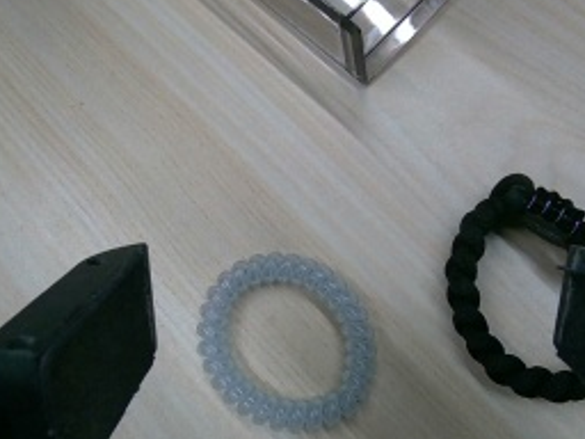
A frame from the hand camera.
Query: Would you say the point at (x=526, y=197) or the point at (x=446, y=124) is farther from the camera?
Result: The point at (x=446, y=124) is deeper.
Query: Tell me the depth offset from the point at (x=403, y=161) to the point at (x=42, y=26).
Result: Estimated 1.4 in.
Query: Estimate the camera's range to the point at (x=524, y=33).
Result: 6.2 in, roughly.
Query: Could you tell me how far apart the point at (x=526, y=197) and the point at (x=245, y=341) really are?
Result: About 3.5 in apart.
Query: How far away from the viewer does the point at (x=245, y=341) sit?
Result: I'd estimate 5.7 in.
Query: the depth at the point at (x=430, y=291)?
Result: The depth is 5.6 in.
